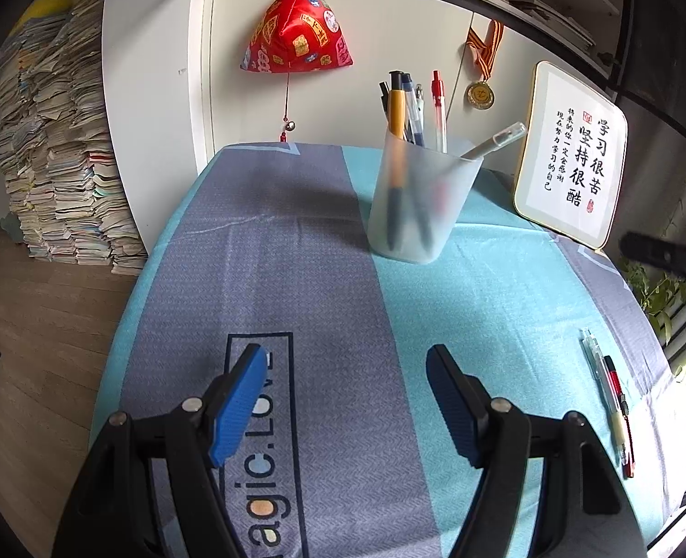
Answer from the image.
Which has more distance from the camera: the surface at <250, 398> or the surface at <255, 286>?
The surface at <255, 286>.
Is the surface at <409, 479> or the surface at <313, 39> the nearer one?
The surface at <409, 479>.
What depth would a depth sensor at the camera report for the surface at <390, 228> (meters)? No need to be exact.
0.20 m.
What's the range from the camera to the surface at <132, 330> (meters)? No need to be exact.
0.14 m.
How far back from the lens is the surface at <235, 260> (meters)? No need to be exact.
0.20 m.
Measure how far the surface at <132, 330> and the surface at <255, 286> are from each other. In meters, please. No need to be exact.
0.09 m.
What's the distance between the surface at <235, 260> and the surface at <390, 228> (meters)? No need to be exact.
0.12 m.
